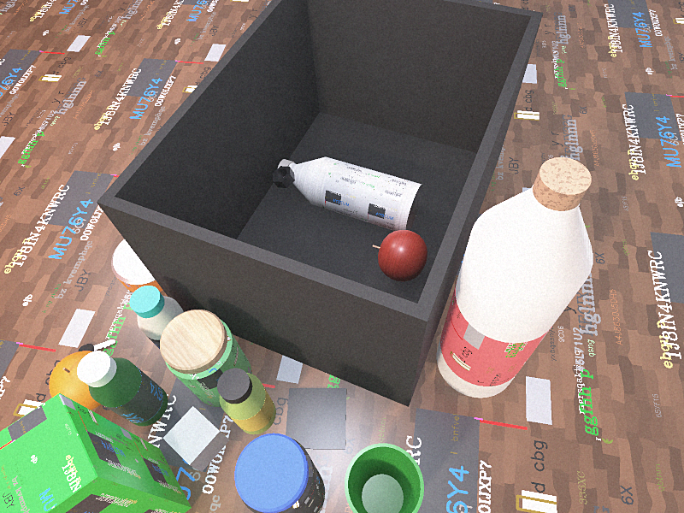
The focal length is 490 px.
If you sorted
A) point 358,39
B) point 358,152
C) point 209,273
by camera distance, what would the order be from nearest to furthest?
point 209,273, point 358,39, point 358,152

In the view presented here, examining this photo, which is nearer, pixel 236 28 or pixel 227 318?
pixel 227 318

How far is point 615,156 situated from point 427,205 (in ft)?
0.949

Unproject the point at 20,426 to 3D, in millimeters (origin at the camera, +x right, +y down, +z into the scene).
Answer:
(-227, 119, 345)

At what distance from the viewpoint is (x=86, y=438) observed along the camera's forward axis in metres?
0.350

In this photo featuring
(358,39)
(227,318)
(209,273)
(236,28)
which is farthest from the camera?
(236,28)

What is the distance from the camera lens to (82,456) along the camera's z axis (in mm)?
332

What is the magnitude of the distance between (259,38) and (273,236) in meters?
0.245

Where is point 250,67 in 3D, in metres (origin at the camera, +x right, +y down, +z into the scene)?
(-0.106, -0.216, 0.563)

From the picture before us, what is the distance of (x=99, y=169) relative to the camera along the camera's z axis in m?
0.752

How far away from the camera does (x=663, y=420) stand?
51.3cm

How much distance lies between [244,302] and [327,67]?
0.400 metres

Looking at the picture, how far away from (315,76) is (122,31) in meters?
0.471

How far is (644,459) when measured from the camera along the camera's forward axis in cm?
49.4

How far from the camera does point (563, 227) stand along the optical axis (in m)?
0.313

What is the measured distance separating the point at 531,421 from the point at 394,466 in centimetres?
16.2

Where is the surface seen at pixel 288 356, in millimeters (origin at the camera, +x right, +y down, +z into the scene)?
(-62, 117, 571)

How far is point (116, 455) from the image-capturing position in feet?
1.265

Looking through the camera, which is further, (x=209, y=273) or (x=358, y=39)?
(x=358, y=39)

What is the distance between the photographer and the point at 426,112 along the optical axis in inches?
27.65

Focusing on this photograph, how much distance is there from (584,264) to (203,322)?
33.2 centimetres

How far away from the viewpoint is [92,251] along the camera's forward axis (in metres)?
0.670

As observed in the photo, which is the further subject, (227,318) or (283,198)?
(283,198)
